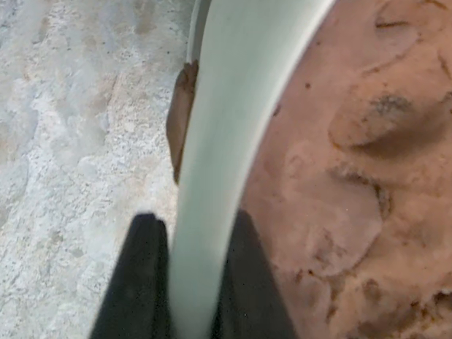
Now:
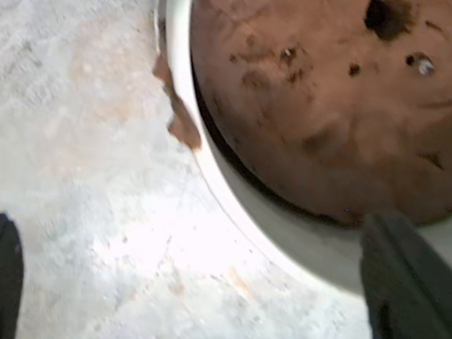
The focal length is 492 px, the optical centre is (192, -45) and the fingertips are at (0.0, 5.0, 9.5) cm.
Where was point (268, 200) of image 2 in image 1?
out of view
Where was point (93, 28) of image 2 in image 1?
[130, 185]
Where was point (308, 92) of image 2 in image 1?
out of view
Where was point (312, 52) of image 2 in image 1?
out of view
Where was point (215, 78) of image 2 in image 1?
out of view
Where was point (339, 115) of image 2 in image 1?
out of view
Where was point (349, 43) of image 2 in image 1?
out of view
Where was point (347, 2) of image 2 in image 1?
out of view
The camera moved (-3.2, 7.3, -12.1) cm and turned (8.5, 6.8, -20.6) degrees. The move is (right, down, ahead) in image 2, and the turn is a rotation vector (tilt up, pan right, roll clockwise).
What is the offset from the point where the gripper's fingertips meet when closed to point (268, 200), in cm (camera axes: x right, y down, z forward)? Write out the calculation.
Same point in image 1: out of view, so can't triangulate
Depth ≈ 22.3 cm
Right of the camera ≈ 3.4 cm
Down from the camera ≈ 10.4 cm
From the fingertips = (right, down, depth) − fingertips = (3.4, 10.4, 22.3) − (0.0, 5.0, 9.5) = (3.4, 5.4, 12.8) cm
Is that point where the fingertips would close? no
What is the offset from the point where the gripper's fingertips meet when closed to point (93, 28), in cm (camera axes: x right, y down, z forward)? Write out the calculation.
Same point in image 1: (130, 185)
Lens distortion: small
Corrected for the turn = (130, 185) rotated by (-8.5, -6.8, 20.6) degrees = (-38, 236)
Parallax in y = 236 − 28 = 208 px
Pixels from centre = 236 − (-45) = 281 px
Depth = (focal length × move down − pixels from centre × move ahead) ÷ parallax = (492 × 7.3 − 281 × (-12.1)) ÷ 208 = (3591.6 − (-3400.1)) ÷ 208 = 6991.7 ÷ 208 = 33.6 cm
Right of the camera ≈ -6.7 cm
Down from the camera ≈ 4.7 cm
From the fingertips = (right, down, depth) − fingertips = (-6.7, 4.7, 33.6) − (0.0, 5.0, 9.5) = (-6.7, -0.3, 24.1) cm
Is that point where the fingertips would close? no
